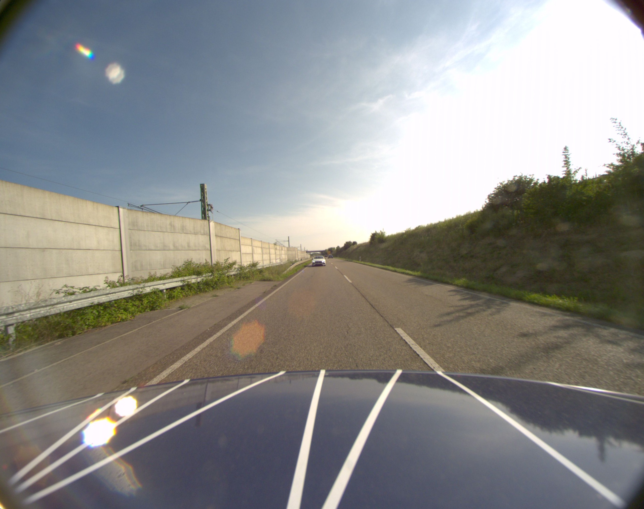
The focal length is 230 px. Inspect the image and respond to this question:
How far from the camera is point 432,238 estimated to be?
24.2 metres

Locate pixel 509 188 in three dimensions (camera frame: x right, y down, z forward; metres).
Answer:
(13.73, -5.07, 16.68)

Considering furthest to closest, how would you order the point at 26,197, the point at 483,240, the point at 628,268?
1. the point at 483,240
2. the point at 26,197
3. the point at 628,268

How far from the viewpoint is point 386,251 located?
119 ft

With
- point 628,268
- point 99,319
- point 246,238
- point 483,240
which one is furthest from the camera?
point 246,238

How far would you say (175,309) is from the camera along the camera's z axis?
721cm

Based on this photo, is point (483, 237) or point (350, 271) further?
point (350, 271)

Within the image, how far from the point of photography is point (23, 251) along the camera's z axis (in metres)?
7.07

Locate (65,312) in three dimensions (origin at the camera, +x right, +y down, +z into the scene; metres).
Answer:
(-5.44, 1.16, 4.78)

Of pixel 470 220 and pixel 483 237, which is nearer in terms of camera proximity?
pixel 483 237

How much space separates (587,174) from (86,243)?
22.8m

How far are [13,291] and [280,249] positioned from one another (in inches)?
1686

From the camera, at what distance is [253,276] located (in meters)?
15.6

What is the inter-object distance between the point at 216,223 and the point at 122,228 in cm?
580

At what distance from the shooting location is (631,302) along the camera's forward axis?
576 cm

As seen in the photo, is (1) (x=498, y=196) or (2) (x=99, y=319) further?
(1) (x=498, y=196)

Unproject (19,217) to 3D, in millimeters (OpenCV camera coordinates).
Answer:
(-9416, -1228, 7003)

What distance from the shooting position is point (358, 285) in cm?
1077

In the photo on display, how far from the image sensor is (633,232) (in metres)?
7.58

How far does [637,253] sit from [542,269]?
239 centimetres

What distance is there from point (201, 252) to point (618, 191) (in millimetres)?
20447

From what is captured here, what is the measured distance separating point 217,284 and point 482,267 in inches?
527

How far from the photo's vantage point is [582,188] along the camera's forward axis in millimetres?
9994
